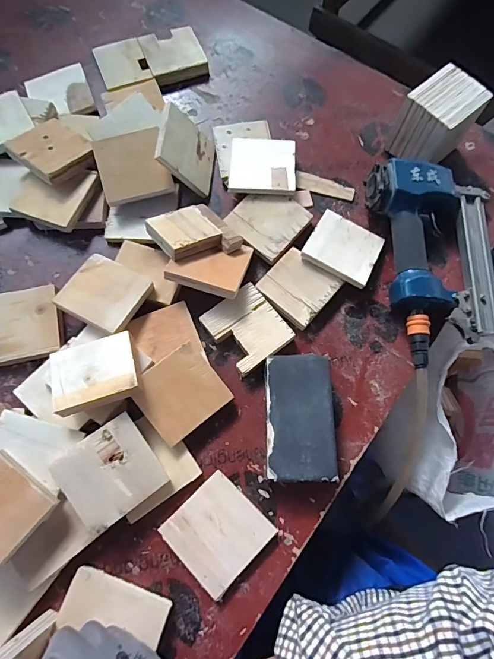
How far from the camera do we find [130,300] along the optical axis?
17.95 inches

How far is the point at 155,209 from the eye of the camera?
0.519 meters

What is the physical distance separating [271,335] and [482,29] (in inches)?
50.62

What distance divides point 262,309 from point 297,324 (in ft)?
0.156

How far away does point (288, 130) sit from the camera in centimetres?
57.9

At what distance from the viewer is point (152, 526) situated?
41.3cm

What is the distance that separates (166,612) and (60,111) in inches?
26.00

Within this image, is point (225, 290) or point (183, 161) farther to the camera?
point (183, 161)

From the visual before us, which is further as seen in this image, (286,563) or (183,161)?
(183,161)

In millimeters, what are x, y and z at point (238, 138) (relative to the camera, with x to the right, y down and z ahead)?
(-11, -273, 544)

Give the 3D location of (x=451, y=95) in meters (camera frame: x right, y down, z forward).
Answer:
(0.262, -0.301, 0.489)

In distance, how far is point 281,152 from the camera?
53.5cm

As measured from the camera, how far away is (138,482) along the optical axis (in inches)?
15.73

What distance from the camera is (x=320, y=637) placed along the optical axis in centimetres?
29.5

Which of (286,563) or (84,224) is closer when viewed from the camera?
(286,563)

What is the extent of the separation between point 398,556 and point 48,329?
535mm

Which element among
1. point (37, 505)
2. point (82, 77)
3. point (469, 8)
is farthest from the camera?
point (469, 8)

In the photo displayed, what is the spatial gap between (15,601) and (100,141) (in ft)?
1.736

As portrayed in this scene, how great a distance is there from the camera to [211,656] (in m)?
0.378

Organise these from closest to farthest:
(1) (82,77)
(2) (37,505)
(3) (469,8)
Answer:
1. (2) (37,505)
2. (1) (82,77)
3. (3) (469,8)

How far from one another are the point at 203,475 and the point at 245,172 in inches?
15.51

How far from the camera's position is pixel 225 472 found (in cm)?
43.3

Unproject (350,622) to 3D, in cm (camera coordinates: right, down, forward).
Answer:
(8.5, 24.1, 31.3)
